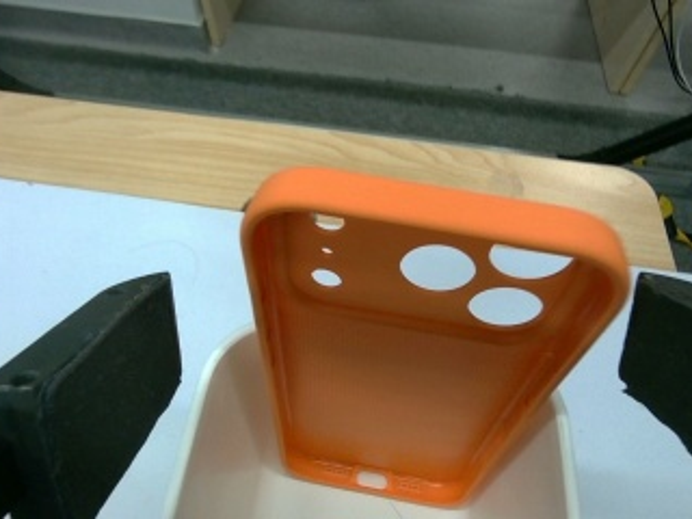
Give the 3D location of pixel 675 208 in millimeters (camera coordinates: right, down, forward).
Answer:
(787, -121, 1096)

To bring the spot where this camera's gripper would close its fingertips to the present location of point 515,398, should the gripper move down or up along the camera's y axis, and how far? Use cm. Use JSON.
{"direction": "down", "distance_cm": 3.2}

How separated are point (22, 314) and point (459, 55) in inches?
55.46

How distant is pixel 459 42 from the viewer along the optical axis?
56.08 inches

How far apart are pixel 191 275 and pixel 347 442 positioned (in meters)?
0.13

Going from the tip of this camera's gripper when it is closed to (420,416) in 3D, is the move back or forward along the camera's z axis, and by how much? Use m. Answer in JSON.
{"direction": "forward", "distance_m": 0.037}

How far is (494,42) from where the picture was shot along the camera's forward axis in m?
1.43

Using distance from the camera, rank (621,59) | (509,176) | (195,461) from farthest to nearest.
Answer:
(621,59) > (509,176) > (195,461)

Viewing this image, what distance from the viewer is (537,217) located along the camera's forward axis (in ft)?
0.27

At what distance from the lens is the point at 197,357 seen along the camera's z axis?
0.23 metres

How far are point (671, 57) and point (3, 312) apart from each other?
143.9 cm

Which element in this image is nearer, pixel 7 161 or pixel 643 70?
pixel 7 161

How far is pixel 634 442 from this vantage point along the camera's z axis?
20.4cm

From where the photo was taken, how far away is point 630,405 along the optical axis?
0.698 feet

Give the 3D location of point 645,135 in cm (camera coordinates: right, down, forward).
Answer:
(65.9, -27.4, 101.2)

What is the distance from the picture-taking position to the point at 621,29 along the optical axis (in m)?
1.26

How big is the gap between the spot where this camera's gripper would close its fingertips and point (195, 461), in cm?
6.8

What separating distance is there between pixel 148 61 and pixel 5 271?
51.82 inches

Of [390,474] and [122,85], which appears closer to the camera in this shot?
[390,474]

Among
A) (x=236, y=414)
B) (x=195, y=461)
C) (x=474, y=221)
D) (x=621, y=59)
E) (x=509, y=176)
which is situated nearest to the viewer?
(x=474, y=221)

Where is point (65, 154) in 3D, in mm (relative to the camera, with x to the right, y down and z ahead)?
(-194, -73, 328)

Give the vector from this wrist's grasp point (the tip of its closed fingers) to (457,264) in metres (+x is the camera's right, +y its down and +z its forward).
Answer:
(0.050, -0.003, 0.144)

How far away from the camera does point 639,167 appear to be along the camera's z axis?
1163mm

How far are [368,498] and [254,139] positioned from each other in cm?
24.7

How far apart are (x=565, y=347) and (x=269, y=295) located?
69 mm

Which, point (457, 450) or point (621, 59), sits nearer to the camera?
point (457, 450)

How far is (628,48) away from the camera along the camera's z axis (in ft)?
4.01
